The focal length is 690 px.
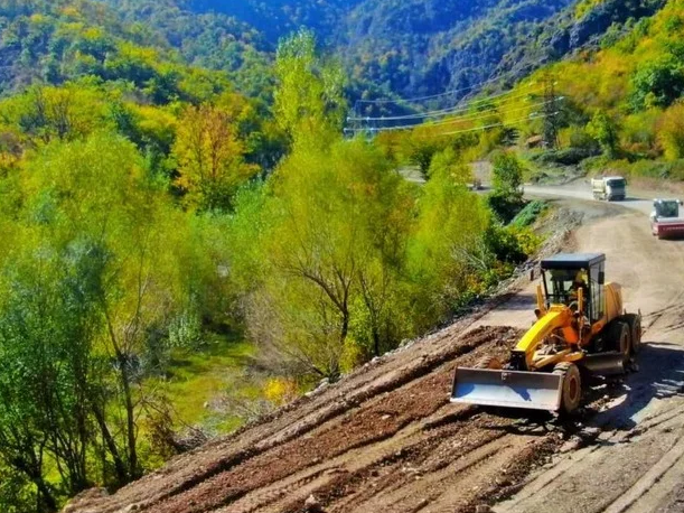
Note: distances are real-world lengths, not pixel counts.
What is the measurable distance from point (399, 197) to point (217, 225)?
578 inches

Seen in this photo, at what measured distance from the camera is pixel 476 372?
11.9m

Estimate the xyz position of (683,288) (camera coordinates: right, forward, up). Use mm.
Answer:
(10896, 21405, -1018)

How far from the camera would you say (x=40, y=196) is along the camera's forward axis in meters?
20.2

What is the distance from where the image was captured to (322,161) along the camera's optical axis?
24770mm

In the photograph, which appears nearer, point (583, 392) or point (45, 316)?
point (583, 392)

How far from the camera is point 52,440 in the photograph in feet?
60.8

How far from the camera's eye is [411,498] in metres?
9.35

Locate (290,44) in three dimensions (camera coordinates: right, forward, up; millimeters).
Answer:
(-2937, 40172, 12217)

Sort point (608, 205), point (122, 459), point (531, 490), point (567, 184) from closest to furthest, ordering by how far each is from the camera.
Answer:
point (531, 490), point (122, 459), point (608, 205), point (567, 184)

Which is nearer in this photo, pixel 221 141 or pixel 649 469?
pixel 649 469

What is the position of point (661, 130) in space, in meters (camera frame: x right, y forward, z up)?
(30.02, 63.29, 11.87)

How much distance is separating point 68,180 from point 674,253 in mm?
22953

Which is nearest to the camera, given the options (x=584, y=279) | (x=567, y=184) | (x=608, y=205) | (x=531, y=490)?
(x=531, y=490)

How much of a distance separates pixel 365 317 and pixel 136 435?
28.3 feet

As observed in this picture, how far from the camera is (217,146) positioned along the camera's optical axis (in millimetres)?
54184

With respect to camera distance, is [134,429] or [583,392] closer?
[583,392]

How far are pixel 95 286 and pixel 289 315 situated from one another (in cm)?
771

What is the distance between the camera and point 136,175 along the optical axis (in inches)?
868

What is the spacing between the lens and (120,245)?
67.4 feet

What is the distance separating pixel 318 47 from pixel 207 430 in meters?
30.6

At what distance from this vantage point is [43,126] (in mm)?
61283

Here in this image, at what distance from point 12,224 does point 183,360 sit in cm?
1389
